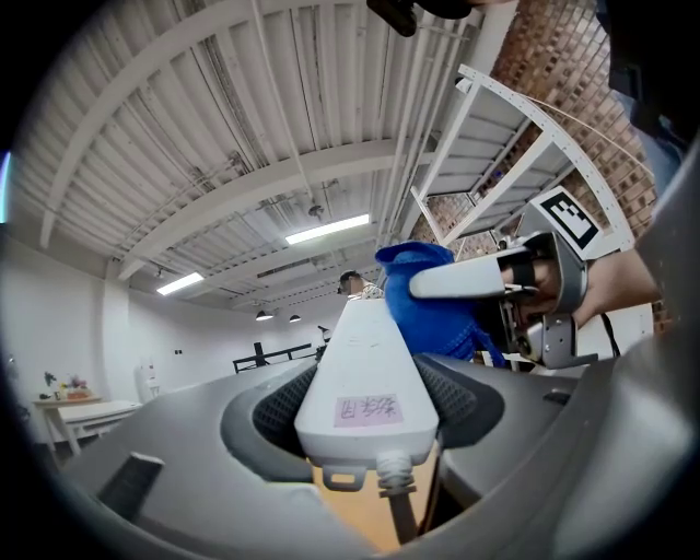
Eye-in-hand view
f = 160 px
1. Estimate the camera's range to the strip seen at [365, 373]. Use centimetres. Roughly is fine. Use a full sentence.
In this image, the depth of the strip seen at [365, 373] is roughly 9 cm.
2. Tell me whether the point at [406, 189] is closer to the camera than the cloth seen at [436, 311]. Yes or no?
No
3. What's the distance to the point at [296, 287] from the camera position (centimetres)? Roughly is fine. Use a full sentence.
The depth of the point at [296, 287] is 423 cm.
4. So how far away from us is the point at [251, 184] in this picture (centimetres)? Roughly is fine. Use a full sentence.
The point at [251, 184] appears at a camera distance of 144 cm.
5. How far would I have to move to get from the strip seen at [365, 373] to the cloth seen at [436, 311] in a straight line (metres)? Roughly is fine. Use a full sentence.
The 3D distance between the strip seen at [365, 373] and the cloth seen at [436, 311] comes to 0.08 m.
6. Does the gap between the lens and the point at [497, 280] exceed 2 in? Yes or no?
Yes
